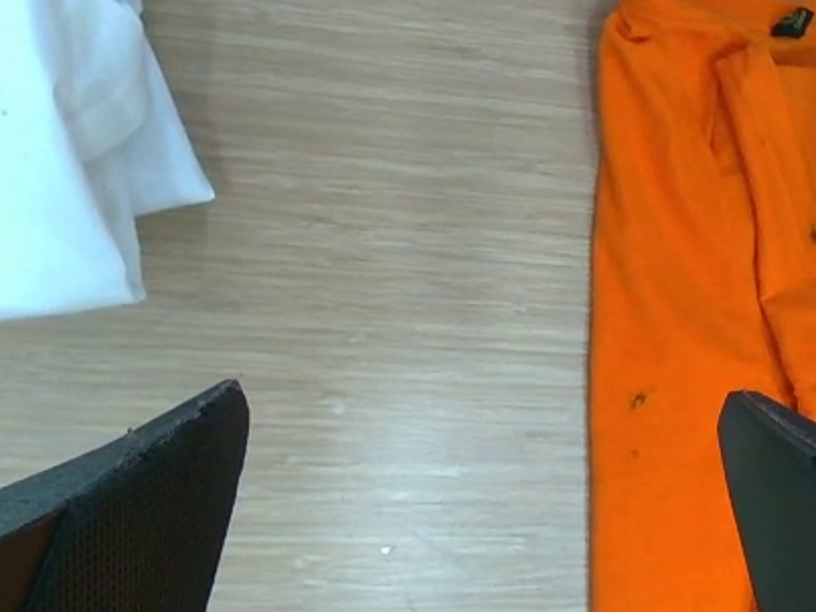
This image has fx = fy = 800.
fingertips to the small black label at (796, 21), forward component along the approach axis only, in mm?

278 millimeters.

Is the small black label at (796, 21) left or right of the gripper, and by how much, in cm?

14.9 centimeters right.

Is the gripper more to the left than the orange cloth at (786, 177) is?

Yes.

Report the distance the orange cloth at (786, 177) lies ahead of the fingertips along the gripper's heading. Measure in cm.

21.4 centimeters.

